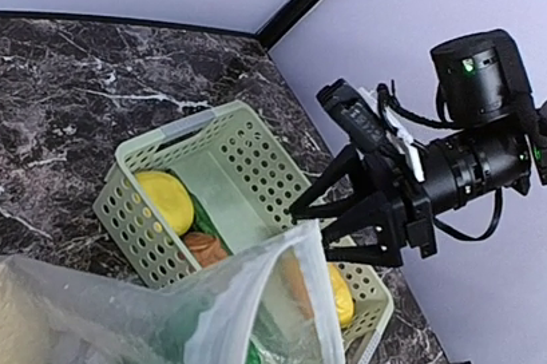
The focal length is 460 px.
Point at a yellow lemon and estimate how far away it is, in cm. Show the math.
Location: (166, 192)
Edges: (151, 172), (190, 224)
Size in pixels = √((190 − 151)² + (224 − 172)²) = 65 px
Physical size ≈ 6.0 cm
Distance = focal length × physical size ÷ size in pixels = 460 × 6.0 ÷ 65 = 42.5 cm
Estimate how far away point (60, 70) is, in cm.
48.1
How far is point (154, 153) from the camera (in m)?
0.430
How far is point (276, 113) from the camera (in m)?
0.716
